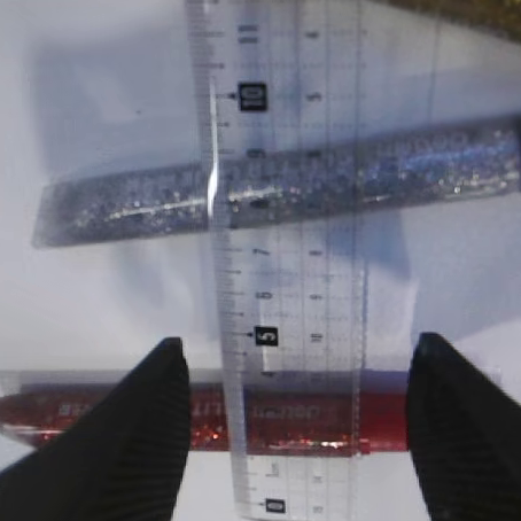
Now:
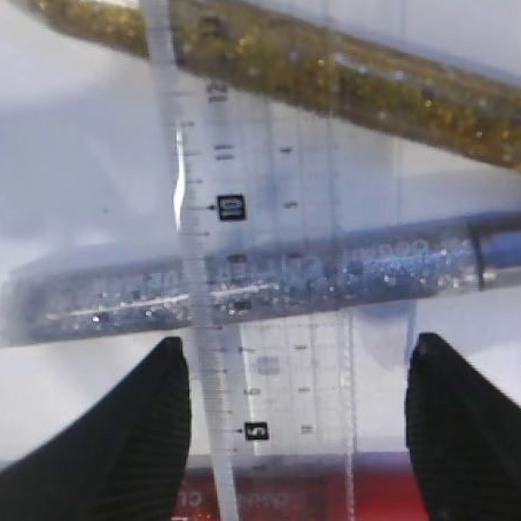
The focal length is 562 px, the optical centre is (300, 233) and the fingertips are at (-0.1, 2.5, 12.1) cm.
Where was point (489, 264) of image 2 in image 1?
out of view
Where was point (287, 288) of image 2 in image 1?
[307, 187]
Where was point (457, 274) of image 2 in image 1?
[497, 170]
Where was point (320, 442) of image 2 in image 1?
[329, 352]
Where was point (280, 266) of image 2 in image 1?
[300, 165]
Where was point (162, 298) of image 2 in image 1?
[192, 198]
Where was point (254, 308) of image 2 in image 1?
[270, 207]
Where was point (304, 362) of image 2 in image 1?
[318, 268]
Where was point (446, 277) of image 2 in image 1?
[486, 173]
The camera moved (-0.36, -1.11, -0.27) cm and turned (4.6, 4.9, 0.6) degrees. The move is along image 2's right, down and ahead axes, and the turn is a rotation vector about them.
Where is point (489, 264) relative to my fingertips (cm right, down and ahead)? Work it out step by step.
Same point in image 1: out of view, so can't triangulate
Depth by eye ≈ 10.6 cm
Right of the camera = (x − centre x) × depth / focal length = (489 − 300) × 10.6 / 562 = 3.6 cm
Down from the camera = (y − centre y) × depth / focal length = (264 − 233) × 10.6 / 562 = 0.6 cm
Offset = (right, down, depth) − fingertips = (3.6, 0.6, 10.6) − (-0.1, 2.5, 12.1) = (3.7, -1.9, -1.5) cm
If I closed now, would that point be between the fingertips? no
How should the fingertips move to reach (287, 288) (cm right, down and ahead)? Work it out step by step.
Same point in image 1: (307, 187)
Lens distortion: small
Corrected for the turn = (307, 187) rotated by (-4.6, -4.9, -0.6) degrees = (259, 232)
Parallax in y = 232 − 288 = -56 px
Pixels from centre = 232 − 233 = -1 px
Depth = (focal length × move down − pixels from centre × move ahead) / parallax = (562 × (-1.11) − (-1) × (-0.27)) / (-56) = (-623.82 − 0.27) / (-56) = -624.09 / (-56) = 11.1 cm
Right of the camera = (x − centre x) × depth / focal length = (287 − 300) × 11.1 / 562 = -0.3 cm
Down from the camera = (y − centre y) × depth / focal length = (288 − 233) × 11.1 / 562 = 1.1 cm
Offset = (right, down, depth) − fingertips = (-0.3, 1.1, 11.1) − (-0.1, 2.5, 12.1) = (-0.2, -1.4, -1.0) cm
If I closed now, would that point be between the fingertips? maybe
